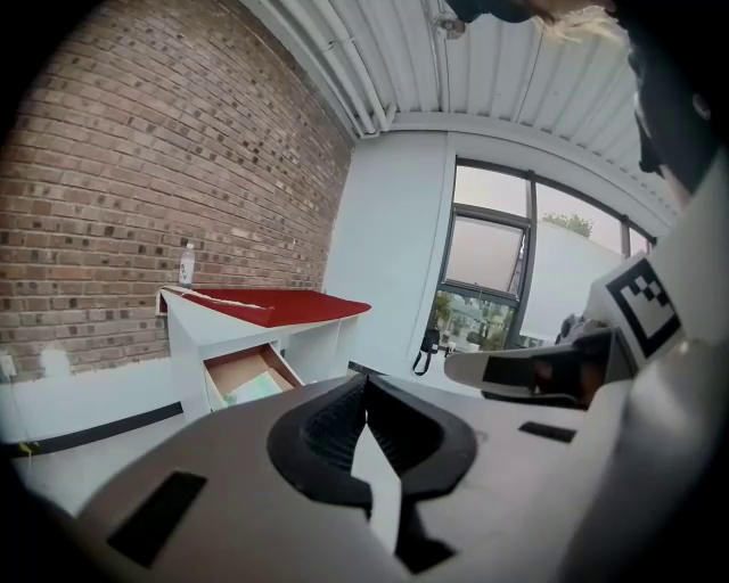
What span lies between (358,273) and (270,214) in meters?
0.94

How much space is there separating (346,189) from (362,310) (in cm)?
138.3

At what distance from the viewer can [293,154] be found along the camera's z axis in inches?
41.23

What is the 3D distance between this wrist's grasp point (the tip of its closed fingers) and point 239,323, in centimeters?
55.9

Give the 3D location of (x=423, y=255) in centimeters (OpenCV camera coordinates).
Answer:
(54.6, -32.5, 149.4)

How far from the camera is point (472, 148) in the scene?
1381 millimetres

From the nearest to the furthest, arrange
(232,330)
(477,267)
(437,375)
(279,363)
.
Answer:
1. (232,330)
2. (279,363)
3. (437,375)
4. (477,267)

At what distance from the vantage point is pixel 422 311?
1489 millimetres

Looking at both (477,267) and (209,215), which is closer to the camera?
(209,215)

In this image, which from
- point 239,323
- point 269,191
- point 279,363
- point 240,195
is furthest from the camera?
point 269,191

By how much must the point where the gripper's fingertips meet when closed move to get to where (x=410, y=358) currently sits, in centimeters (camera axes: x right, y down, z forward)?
(43.5, 56.5, 139.8)

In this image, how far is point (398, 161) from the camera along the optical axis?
156.3 centimetres

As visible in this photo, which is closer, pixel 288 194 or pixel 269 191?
pixel 269 191

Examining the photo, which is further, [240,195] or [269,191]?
[269,191]

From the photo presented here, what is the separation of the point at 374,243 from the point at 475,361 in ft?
5.31

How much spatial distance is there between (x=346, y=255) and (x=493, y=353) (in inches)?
67.29

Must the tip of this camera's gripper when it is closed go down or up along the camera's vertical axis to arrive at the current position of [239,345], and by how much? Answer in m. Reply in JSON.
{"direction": "down", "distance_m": 0.123}

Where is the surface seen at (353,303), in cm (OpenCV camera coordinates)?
(-7.1, 9.4, 133.4)

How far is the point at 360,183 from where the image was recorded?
170.1cm

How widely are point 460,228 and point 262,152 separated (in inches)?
75.32

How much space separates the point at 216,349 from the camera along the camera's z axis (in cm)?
40.5

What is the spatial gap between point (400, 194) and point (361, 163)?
645 millimetres

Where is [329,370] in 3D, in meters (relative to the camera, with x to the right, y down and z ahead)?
(-0.235, 0.565, 1.154)

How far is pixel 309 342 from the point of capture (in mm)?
1216

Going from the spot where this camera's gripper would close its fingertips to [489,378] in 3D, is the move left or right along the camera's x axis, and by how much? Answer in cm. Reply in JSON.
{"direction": "right", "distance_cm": 8.4}

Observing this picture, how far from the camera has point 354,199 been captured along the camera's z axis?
171.9 centimetres

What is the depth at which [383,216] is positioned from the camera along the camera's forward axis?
5.292 ft
